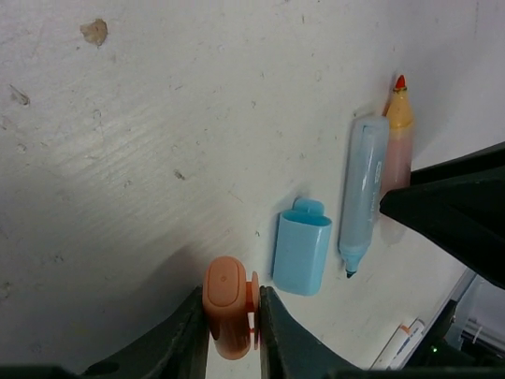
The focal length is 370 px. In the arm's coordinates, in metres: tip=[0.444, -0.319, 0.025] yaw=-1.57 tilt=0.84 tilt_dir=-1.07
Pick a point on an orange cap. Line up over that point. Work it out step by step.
Orange cap: at (230, 297)
Going straight down, the gripper lands at: (221, 275)
Offset right in the picture ≈ -0.019 m (measured parallel to the ground, though from here the point appears right of the landing spot)
Offset up in the picture ≈ 0.016 m (measured parallel to the ground, though from here the point appears below the landing spot)
Picture right, in the arm's axes = (cos(yaw), sin(yaw)) = (cos(-1.57), sin(-1.57)) = (0.001, -1.000)
Picture up, in the arm's axes = (-sin(yaw), cos(yaw)) = (1.000, 0.001)
Move = offset right * picture right + offset up * picture up = -0.019 * (0.001, -1.000) + 0.016 * (1.000, 0.001) = (0.016, 0.019) m
Goal = tip + move = (0.444, -0.319) + (0.016, 0.019) = (0.460, -0.300) m
Length of the move = sqrt(0.016^2 + 0.019^2) = 0.025 m
Lined up before the move (within 0.02 m)? 0.025 >= 0.02, so no
